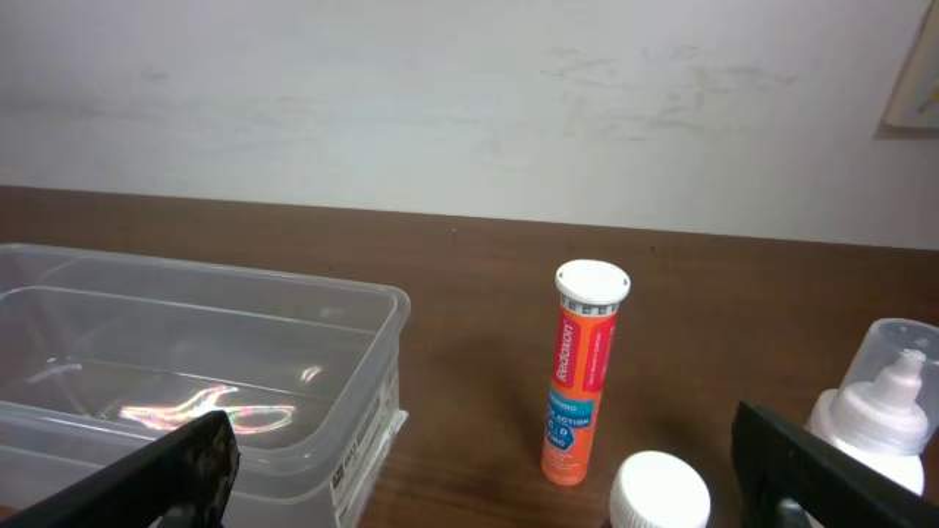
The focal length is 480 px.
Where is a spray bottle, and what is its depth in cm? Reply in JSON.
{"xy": [881, 396], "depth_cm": 18.1}
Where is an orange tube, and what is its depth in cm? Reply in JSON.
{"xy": [583, 373], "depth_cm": 23.7}
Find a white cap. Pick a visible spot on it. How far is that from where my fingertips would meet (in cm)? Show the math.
Where the fingertips would meet: at (464, 437), depth ~ 9.5 cm
White cap: at (662, 496), depth ~ 14.9 cm
Ahead = object depth - fingertip depth = 14.9 - 9.5 = 5.4 cm
Right of the fingertips ~ 6.2 cm
Down from the fingertips ~ 3.9 cm
Straight-line distance = sqrt(ahead**2 + right**2 + down**2) = sqrt(5.4**2 + 6.2**2 + 3.9**2) = 9.1 cm
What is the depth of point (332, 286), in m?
0.283
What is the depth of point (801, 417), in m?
0.327
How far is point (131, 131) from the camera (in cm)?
65.2
